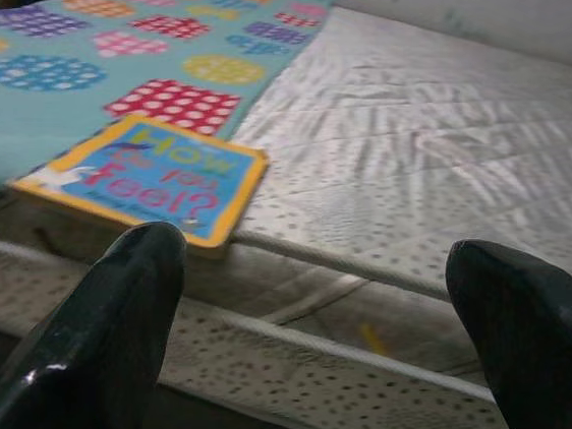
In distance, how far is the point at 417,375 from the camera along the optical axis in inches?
13.17

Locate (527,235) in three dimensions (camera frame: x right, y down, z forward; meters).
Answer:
(0.254, 0.022, 0.432)

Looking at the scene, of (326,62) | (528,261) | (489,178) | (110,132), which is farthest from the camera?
(326,62)

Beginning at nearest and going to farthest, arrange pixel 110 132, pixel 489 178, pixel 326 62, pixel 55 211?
pixel 55 211
pixel 110 132
pixel 489 178
pixel 326 62

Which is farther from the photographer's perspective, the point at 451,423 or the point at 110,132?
the point at 110,132

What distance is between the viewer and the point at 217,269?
1.132ft

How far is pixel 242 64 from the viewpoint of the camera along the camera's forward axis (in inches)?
28.23

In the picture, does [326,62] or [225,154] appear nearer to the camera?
[225,154]

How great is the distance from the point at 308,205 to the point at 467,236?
161 millimetres

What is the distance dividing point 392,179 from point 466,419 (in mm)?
254

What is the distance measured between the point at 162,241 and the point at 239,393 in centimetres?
37.0

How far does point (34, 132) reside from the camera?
1.338ft

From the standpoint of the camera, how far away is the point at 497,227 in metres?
0.435

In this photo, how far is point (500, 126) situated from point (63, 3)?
837 mm

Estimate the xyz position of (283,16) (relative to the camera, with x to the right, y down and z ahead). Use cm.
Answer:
(-0.8, -51.5, 109.5)

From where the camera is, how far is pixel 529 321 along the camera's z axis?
68 mm

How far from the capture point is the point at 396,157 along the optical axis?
1.742 ft

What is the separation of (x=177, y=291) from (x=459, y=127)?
2.190 ft

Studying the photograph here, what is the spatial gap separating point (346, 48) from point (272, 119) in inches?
19.63

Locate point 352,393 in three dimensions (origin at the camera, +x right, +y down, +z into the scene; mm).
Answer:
(60, 162, 369)

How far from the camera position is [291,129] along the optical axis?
1.787 ft

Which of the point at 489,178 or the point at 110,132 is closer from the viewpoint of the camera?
the point at 110,132

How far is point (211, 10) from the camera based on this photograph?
0.986 metres
